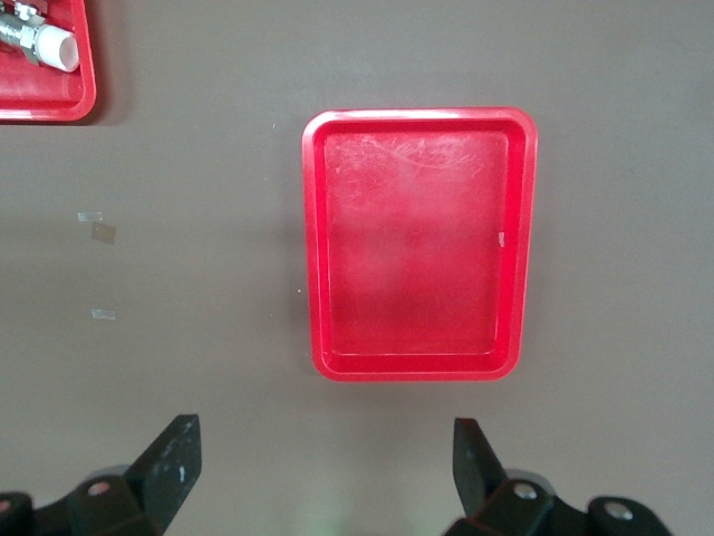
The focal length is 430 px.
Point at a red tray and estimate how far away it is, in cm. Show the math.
Position in the image: (420, 194)
Opposite edges: (419, 109), (419, 380)
Size in the image = 380 - 109 = 271 px
Real size ≈ 32.9 cm
Distance from the camera = focal length · real size / size in the image = 430 · 32.9 / 271 = 52.2 cm
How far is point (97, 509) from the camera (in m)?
0.10
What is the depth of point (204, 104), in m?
0.50
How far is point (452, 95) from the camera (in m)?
0.49
